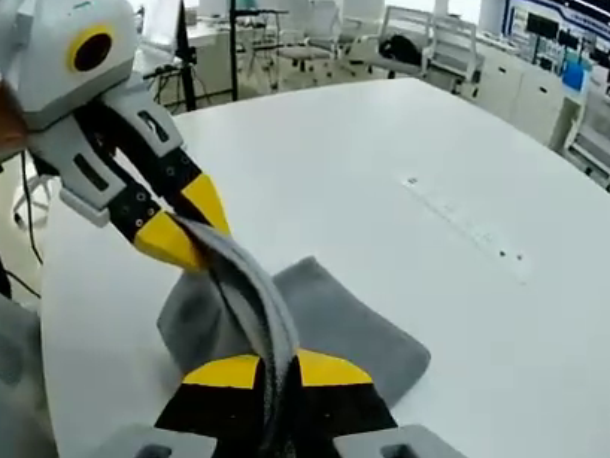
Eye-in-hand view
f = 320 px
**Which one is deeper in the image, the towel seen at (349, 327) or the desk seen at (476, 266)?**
The desk

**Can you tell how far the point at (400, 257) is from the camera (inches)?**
15.4 inches

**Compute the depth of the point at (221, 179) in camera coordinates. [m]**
0.493 metres

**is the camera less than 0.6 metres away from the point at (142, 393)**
Yes

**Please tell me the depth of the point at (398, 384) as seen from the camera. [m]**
0.259 metres

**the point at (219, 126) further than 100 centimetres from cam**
No

